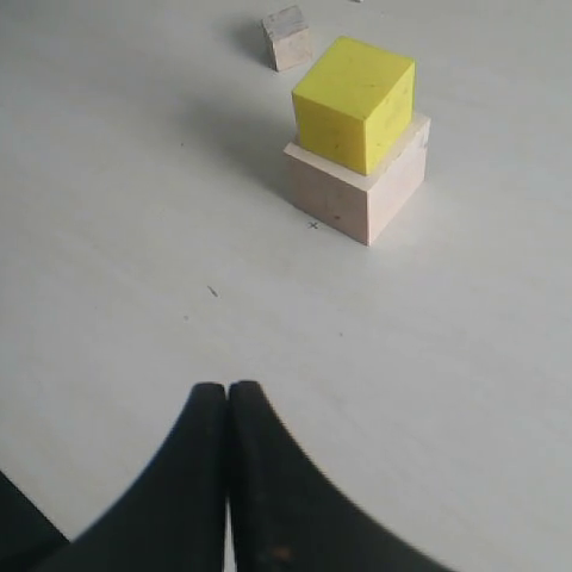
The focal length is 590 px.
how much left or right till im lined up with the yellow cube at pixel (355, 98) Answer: 9.3 cm right
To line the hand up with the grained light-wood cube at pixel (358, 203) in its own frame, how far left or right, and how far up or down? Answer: 10.8 cm right, 4.0 cm down
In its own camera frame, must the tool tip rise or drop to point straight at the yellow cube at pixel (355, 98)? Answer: up
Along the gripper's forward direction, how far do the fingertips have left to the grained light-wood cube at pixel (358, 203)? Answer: 33.5 cm
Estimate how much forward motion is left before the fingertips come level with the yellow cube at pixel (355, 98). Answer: 30.5 cm
